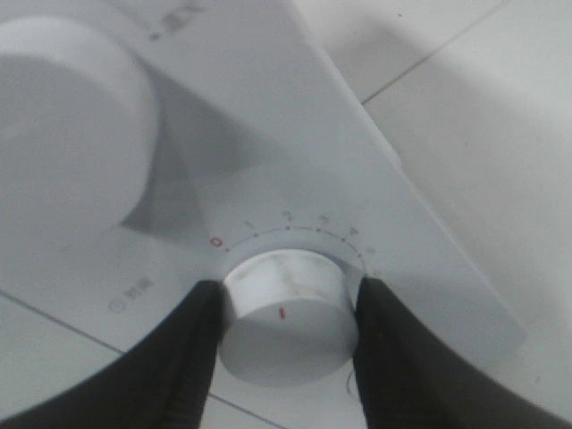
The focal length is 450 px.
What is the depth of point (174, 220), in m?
0.102
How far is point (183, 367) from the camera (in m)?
0.080
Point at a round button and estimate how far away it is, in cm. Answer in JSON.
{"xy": [80, 115], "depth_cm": 7.1}
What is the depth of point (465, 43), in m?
0.331
